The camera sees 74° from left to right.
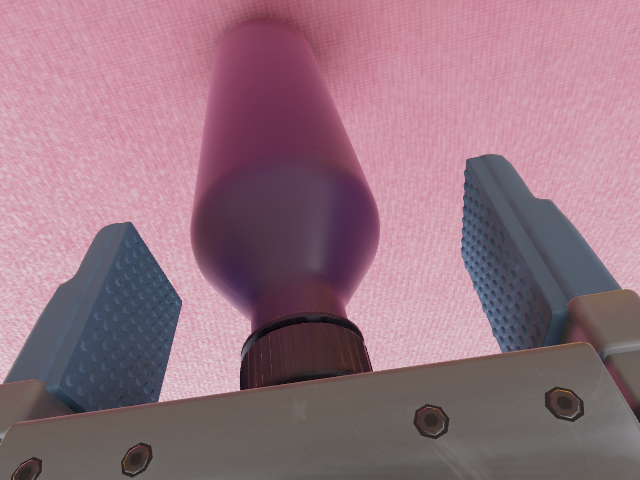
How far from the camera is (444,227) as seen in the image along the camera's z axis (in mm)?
388

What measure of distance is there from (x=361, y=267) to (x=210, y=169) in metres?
0.060

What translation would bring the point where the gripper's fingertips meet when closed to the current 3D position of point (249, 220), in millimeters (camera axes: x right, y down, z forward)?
(-16, -5, -6)

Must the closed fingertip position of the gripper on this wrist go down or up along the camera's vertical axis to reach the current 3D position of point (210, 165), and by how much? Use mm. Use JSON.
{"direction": "up", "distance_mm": 25}

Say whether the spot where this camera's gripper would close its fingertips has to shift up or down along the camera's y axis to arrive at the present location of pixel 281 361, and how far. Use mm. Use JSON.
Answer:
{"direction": "down", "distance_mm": 28}

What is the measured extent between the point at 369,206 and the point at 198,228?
0.056 m

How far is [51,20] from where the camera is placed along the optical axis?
260mm

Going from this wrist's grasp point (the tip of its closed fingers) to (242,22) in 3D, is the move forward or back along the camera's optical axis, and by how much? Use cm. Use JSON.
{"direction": "forward", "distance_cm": 12.6}

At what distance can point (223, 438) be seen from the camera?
0.206 ft

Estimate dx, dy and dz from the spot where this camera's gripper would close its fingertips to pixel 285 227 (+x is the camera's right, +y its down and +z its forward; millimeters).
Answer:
(-6, -3, -8)

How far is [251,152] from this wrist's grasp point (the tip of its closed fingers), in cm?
3.3

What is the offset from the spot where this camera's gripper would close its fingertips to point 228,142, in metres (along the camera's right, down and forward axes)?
(-0.027, -0.033, 0.016)

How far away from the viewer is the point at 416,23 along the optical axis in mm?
272

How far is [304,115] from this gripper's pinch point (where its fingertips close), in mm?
52

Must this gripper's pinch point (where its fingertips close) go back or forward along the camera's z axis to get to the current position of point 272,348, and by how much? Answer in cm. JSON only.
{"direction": "back", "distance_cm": 3.1}

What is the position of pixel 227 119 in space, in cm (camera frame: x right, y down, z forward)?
(-3.5, -4.6, 16.3)

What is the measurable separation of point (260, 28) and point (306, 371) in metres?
0.210

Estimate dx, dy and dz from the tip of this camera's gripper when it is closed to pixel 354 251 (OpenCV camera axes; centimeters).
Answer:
(1.5, 0.4, 0.1)

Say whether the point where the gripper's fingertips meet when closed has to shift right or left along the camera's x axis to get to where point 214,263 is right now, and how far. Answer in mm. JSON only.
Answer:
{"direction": "left", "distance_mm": 29}

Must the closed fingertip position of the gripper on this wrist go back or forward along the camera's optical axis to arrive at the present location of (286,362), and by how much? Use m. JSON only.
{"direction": "back", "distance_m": 0.035}
